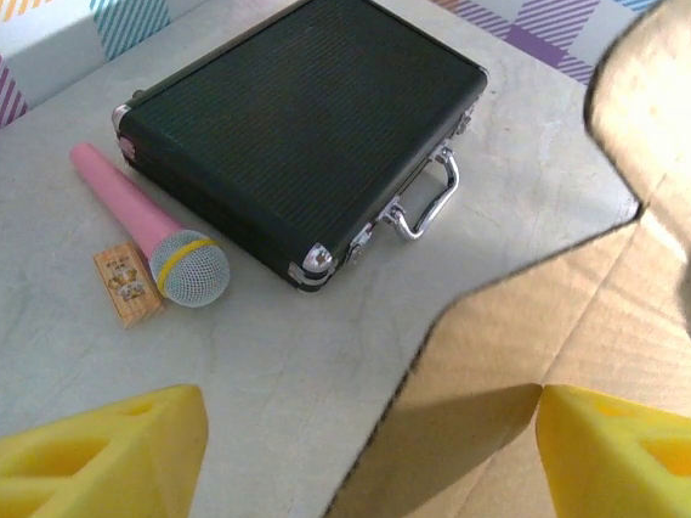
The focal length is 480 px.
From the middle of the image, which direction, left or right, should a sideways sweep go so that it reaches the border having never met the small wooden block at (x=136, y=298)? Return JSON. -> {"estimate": "right"}
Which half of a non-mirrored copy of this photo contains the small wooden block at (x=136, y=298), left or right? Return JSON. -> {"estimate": "left"}
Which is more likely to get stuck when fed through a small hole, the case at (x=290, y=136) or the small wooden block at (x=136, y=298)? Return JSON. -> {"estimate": "the case"}
